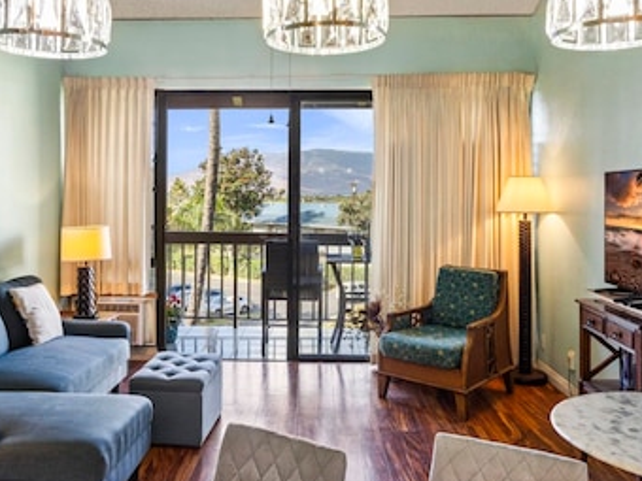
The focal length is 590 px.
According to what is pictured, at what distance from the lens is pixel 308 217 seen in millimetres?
4997

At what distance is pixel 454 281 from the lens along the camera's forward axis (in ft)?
15.1

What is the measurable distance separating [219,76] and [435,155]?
1.91 meters

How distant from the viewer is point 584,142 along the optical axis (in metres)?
4.11

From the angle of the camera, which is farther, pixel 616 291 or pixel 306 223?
pixel 306 223

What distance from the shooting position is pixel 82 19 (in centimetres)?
117

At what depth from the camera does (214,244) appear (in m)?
5.02

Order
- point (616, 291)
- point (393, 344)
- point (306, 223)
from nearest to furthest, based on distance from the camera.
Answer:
point (616, 291) < point (393, 344) < point (306, 223)

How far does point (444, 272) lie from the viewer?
4649 millimetres

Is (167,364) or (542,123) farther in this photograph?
(542,123)

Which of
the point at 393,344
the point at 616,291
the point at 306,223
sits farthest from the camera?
the point at 306,223

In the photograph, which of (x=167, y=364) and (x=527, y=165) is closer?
(x=167, y=364)

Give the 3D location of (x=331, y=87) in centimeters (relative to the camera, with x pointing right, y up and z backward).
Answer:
(8, 130, -486)

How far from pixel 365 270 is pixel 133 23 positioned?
9.48 ft

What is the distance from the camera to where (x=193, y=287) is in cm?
520

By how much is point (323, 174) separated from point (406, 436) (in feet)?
7.35

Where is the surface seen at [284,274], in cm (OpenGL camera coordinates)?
(-32, -28, -503)

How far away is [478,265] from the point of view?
490cm

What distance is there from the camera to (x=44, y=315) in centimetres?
383

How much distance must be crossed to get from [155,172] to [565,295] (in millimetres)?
3394

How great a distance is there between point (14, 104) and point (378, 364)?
3208 mm

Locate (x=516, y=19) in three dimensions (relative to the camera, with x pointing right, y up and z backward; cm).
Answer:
(160, 183, -480)

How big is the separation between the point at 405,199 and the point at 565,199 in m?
1.19
